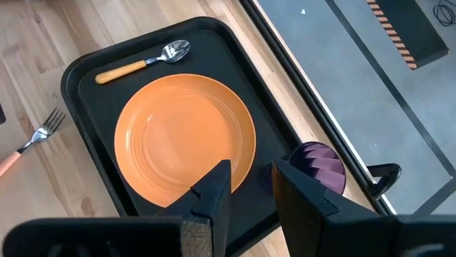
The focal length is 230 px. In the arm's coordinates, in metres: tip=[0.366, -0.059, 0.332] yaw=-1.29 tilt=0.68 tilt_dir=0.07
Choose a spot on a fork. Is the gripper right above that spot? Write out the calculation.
Fork: pixel (45, 131)
Where the gripper would land: (208, 192)
Offset right in the picture ≈ -0.290 m
Offset up in the picture ≈ 0.099 m
Picture right, in the arm's axes = (cos(yaw), sin(yaw)) = (cos(-1.29), sin(-1.29)) = (0.277, -0.961)
Picture up, in the arm's axes = (-sin(yaw), cos(yaw)) = (0.961, 0.277)
Move = offset right * picture right + offset up * picture up = -0.290 * (0.277, -0.961) + 0.099 * (0.961, 0.277) = (0.015, 0.306) m
Goal = tip + move = (0.366, -0.059) + (0.015, 0.306) = (0.381, 0.247) m
Distance to move = sqrt(0.015^2 + 0.306^2) = 0.306 m
Lined up (within 0.02 m)? 0.306 >= 0.02, so no
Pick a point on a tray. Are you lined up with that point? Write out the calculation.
Tray: pixel (217, 60)
Where the gripper would land: (208, 192)
Offset right in the picture ≈ 0.012 m
Offset up in the picture ≈ 0.280 m
Picture right, in the arm's axes = (cos(yaw), sin(yaw)) = (cos(-1.29), sin(-1.29)) = (0.277, -0.961)
Picture up, in the arm's axes = (-sin(yaw), cos(yaw)) = (0.961, 0.277)
Move = offset right * picture right + offset up * picture up = 0.012 * (0.277, -0.961) + 0.280 * (0.961, 0.277) = (0.272, 0.066) m
Goal = tip + move = (0.366, -0.059) + (0.272, 0.066) = (0.638, 0.007) m
Distance to move = sqrt(0.272^2 + 0.066^2) = 0.280 m
Lined up (within 0.02 m)? 0.280 >= 0.02, so no
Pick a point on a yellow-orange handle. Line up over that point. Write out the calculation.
Yellow-orange handle: pixel (105, 77)
Where the gripper would land: (208, 192)
Offset right in the picture ≈ -0.205 m
Offset up in the picture ≈ 0.210 m
Picture right, in the arm's axes = (cos(yaw), sin(yaw)) = (cos(-1.29), sin(-1.29)) = (0.277, -0.961)
Picture up, in the arm's axes = (-sin(yaw), cos(yaw)) = (0.961, 0.277)
Move = offset right * picture right + offset up * picture up = -0.205 * (0.277, -0.961) + 0.210 * (0.961, 0.277) = (0.145, 0.255) m
Goal = tip + move = (0.366, -0.059) + (0.145, 0.255) = (0.511, 0.196) m
Distance to move = sqrt(0.145^2 + 0.255^2) = 0.293 m
Lined up before moving (within 0.02 m)? 0.293 >= 0.02, so no
